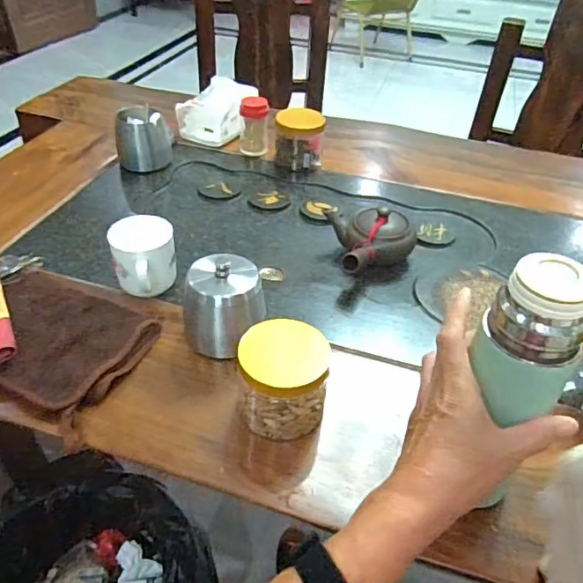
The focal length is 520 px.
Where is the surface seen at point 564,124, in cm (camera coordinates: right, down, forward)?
(72.7, -44.5, 139.9)

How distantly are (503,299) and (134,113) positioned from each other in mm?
690

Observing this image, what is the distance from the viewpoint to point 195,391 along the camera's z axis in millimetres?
535

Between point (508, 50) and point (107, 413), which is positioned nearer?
point (107, 413)

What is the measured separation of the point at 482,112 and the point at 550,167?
651 mm

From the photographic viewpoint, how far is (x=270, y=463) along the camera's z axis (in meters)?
0.474

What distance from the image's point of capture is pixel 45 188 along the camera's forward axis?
2.657 feet

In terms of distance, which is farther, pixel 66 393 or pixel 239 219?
pixel 239 219

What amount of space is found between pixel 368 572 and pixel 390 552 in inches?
0.73

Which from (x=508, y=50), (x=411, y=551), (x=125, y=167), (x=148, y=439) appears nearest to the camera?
(x=411, y=551)

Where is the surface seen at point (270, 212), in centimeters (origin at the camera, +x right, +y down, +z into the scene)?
(-3.1, -12.0, 79.6)

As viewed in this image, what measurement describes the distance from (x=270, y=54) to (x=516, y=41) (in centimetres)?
70.5

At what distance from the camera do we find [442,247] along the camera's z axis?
2.469 feet

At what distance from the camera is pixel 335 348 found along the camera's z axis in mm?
587

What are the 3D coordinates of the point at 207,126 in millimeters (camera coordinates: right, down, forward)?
(-146, -286, 909)

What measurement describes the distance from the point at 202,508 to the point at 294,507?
740 millimetres

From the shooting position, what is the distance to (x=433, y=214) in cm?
80.7

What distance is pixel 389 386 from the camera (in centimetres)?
55.4

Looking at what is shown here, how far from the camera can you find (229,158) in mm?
925

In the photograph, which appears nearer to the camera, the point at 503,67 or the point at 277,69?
the point at 503,67

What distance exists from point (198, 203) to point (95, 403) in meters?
0.385

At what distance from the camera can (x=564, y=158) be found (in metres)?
0.943

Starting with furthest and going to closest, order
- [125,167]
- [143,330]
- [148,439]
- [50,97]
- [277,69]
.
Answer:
[277,69], [50,97], [125,167], [143,330], [148,439]
